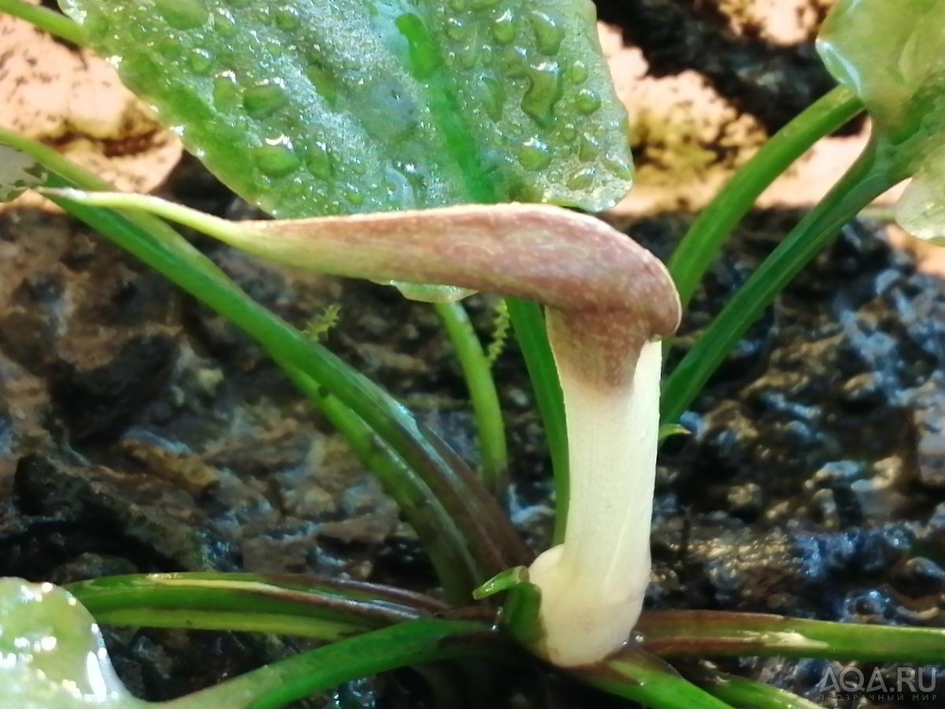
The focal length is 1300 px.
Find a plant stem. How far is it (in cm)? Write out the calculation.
Location: (776, 275)
Endpoints: (661, 415), (887, 152)
Span in pixels = sqrt((887 - 661)**2 + (415 - 152)**2) = 347 px
Physical span ~ 3.0 cm
Distance = focal length * physical span / span in pixels = 1300 * 3.0 / 347 = 11.2 cm
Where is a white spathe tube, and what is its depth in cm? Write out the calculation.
Location: (603, 517)
Endpoints: (577, 665), (646, 344)
Span in pixels = sqrt((646 - 577)**2 + (665 - 344)**2) = 328 px
Physical span ~ 2.4 cm
Distance = focal length * physical span / span in pixels = 1300 * 2.4 / 328 = 9.5 cm
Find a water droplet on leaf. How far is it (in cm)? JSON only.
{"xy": [543, 93], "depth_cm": 9.8}
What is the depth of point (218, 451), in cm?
13.7
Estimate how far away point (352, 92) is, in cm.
9.4
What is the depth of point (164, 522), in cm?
12.6
